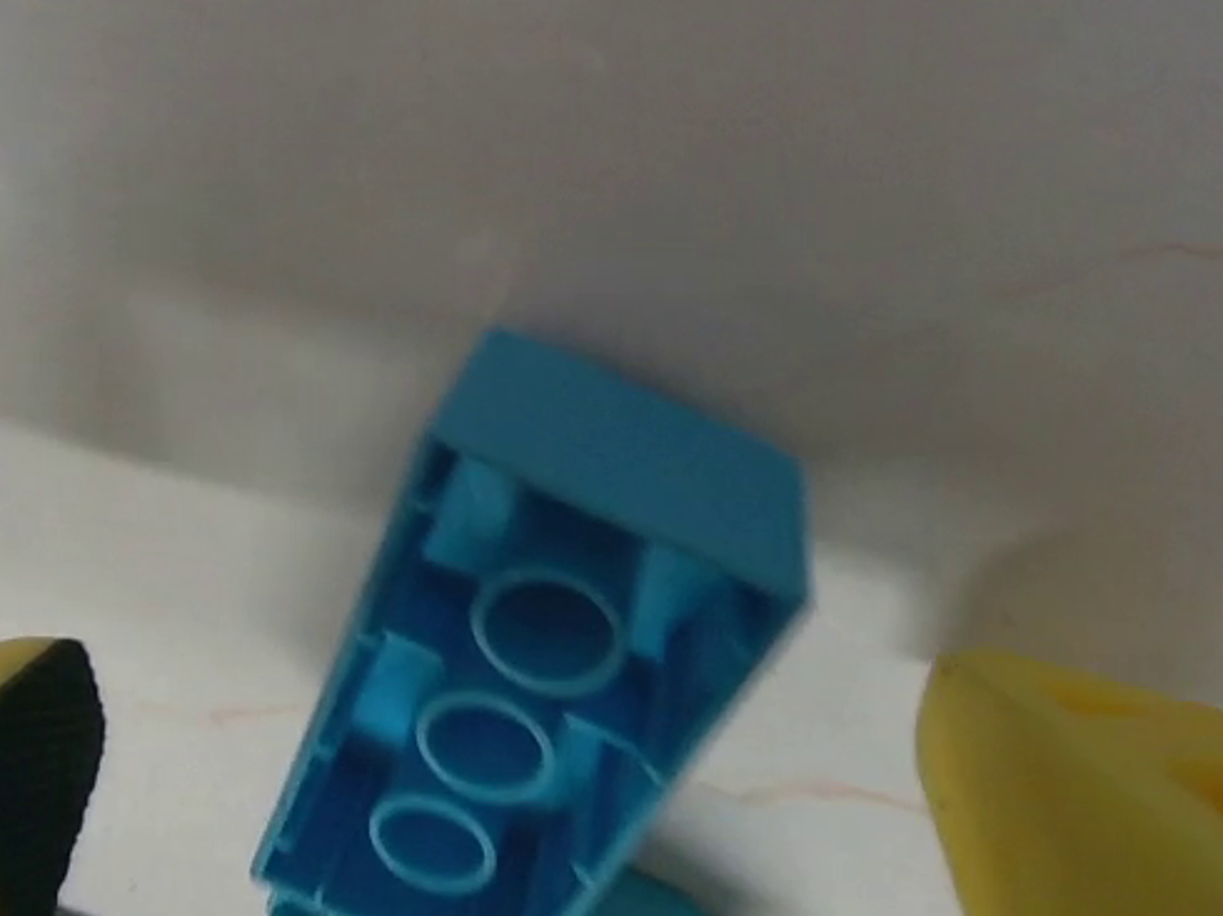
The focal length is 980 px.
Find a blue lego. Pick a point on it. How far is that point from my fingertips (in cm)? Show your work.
Where the fingertips would meet: pixel (505, 692), depth ≈ 9.4 cm
Blue lego: pixel (587, 572), depth ≈ 7.9 cm
Forward = object depth - fingertip depth = 7.9 - 9.4 = -1.5 cm
Right of the fingertips ≈ 0.6 cm
Down from the fingertips ≈ -1.5 cm
Total distance = √(forward² + right² + down²) = √((-1.5)² + 0.6² + (-1.5)²) = 2.2 cm
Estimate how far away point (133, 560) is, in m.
0.121
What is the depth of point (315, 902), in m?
0.102
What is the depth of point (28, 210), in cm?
10.2
